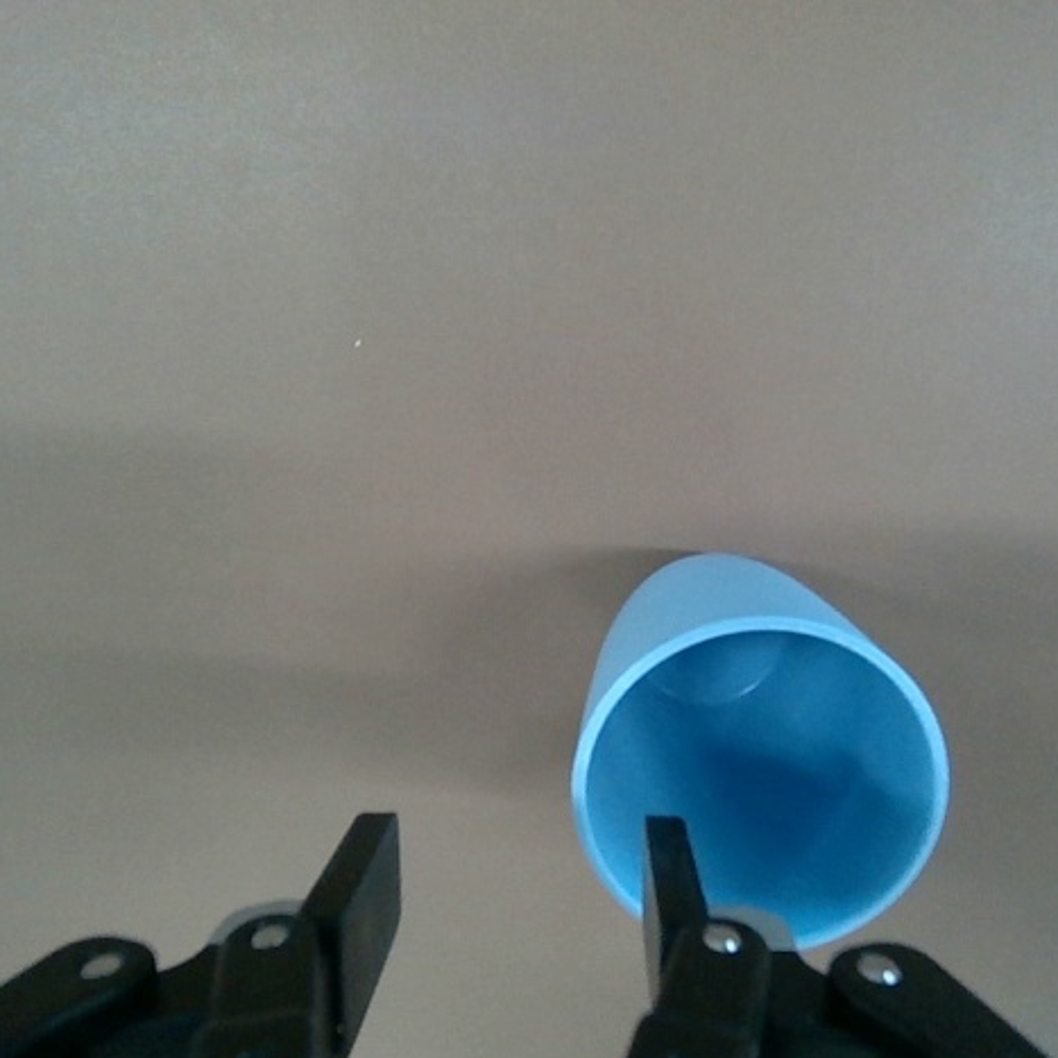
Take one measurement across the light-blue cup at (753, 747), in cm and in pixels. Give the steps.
Real size ≈ 7.7 cm
Edges: (585, 716), (948, 785)
Size in pixels = √((948 - 585)² + (785 - 716)²) = 369 px
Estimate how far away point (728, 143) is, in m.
0.248
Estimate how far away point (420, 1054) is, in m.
0.327
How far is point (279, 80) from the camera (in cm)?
24.7
